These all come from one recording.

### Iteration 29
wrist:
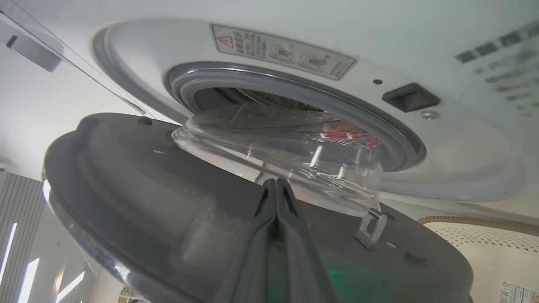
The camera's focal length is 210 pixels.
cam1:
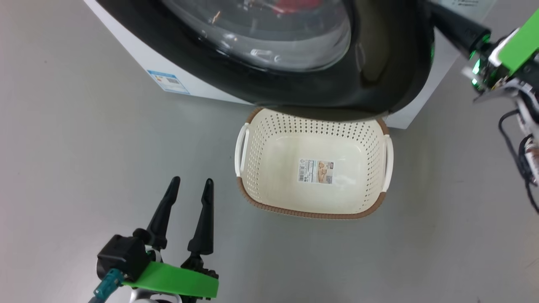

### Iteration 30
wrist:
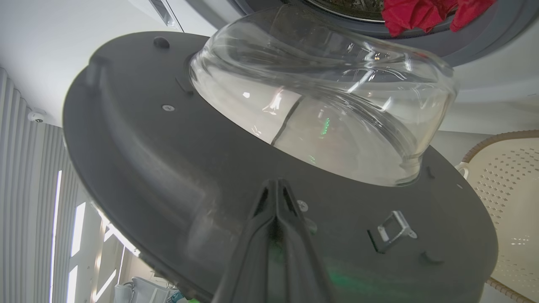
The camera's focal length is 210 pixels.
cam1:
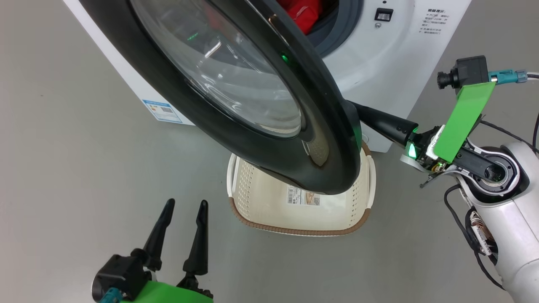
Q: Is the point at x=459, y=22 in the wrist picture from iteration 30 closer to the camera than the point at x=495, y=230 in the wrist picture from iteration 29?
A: yes
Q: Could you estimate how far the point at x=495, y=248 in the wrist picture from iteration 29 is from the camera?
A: approximately 372 millimeters
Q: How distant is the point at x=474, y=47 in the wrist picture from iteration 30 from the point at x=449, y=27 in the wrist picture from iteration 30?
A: approximately 58 millimeters
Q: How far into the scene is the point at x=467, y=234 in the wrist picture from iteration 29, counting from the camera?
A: approximately 367 millimeters
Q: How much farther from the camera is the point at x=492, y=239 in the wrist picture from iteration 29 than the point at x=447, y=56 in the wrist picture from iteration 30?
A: 84 millimeters
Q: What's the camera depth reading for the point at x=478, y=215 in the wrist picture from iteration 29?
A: approximately 346 millimeters
